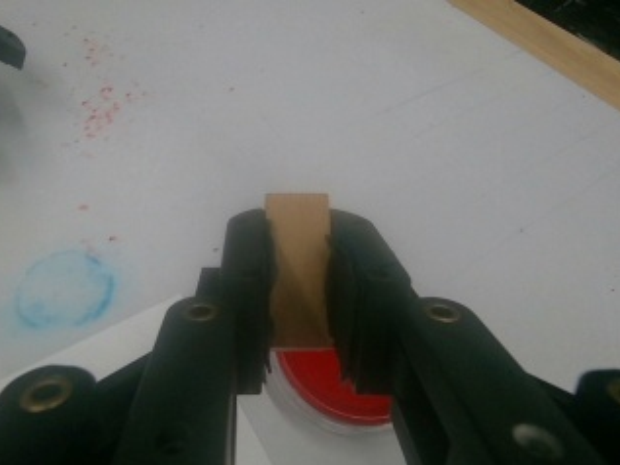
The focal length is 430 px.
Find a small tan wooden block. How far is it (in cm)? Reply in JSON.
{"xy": [298, 213], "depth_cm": 10.3}
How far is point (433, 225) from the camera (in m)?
0.246
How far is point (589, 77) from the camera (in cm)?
35.9
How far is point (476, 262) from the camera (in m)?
0.233
